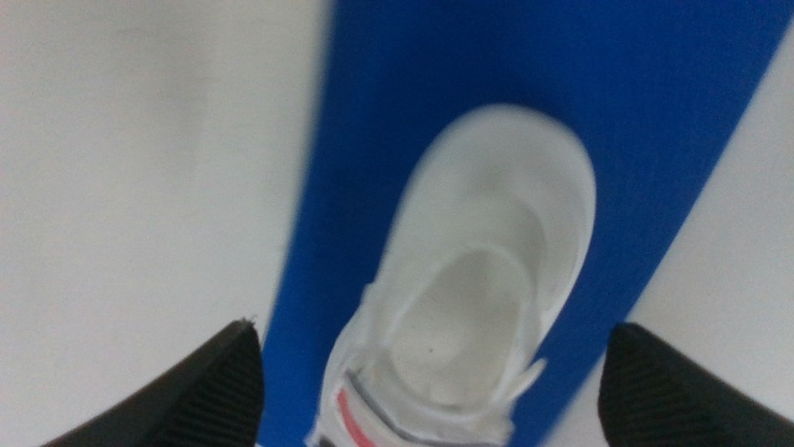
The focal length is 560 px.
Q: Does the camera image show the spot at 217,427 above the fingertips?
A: no
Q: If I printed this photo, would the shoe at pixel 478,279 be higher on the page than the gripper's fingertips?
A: yes
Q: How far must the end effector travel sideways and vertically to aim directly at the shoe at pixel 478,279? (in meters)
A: 0.018 m right, 0.000 m up
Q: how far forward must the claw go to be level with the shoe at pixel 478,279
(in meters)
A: 0.048 m
